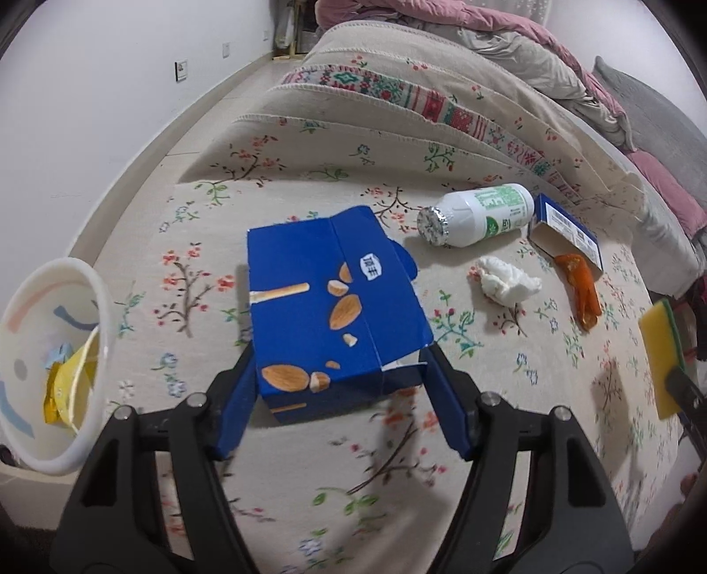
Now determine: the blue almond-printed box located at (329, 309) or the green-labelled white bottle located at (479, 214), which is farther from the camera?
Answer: the green-labelled white bottle
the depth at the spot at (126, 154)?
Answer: 0.546 m
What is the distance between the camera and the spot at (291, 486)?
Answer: 0.091 m
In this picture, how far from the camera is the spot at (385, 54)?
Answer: 0.152 m
